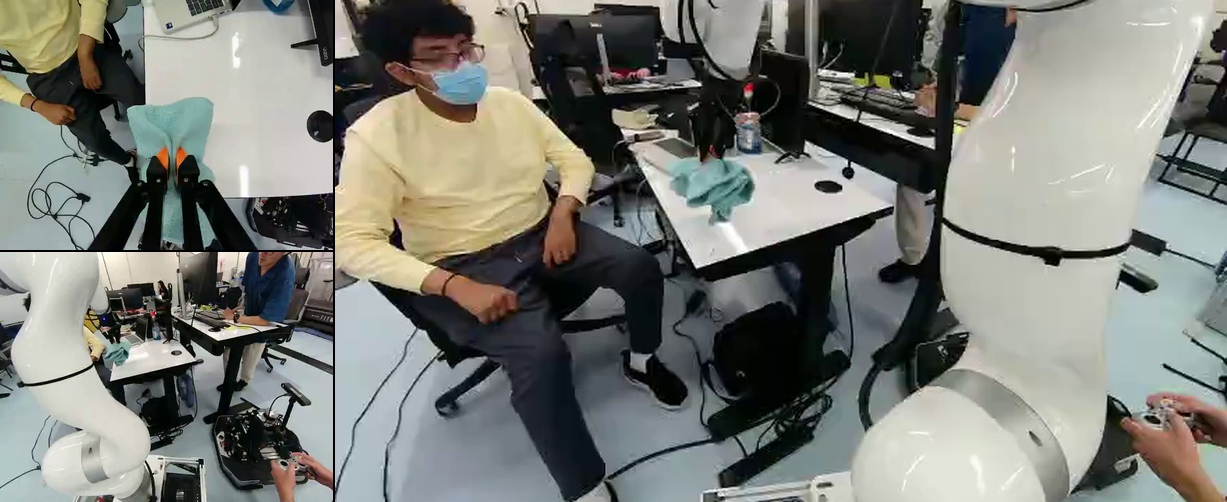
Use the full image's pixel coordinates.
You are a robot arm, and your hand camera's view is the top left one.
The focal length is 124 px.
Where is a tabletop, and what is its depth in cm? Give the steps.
Pixel: (250, 114)
Opposite edges: (237, 10), (242, 196)
Span in the image = sqrt((242 - 237)**2 + (196 - 10)**2) = 186 px
Physical span ~ 55.5 cm
Depth = focal length * physical span / span in the image = 124 * 55.5 / 186 = 37.0 cm
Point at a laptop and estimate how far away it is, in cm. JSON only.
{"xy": [193, 12], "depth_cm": 37.2}
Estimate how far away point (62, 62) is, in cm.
53.5
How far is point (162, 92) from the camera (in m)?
0.371
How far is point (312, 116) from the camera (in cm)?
33.6
